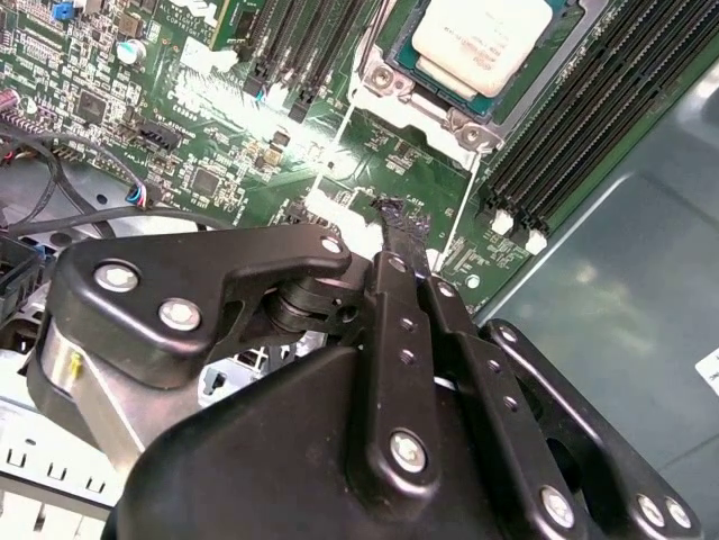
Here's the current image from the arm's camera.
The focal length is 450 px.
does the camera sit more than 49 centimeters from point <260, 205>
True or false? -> False
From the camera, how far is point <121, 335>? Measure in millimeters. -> 65 millimeters
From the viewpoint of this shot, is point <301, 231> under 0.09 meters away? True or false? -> False
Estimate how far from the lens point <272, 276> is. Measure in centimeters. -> 9.8 centimeters
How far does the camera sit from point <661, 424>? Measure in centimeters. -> 27.7 centimeters
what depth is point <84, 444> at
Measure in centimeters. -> 20.4 centimeters
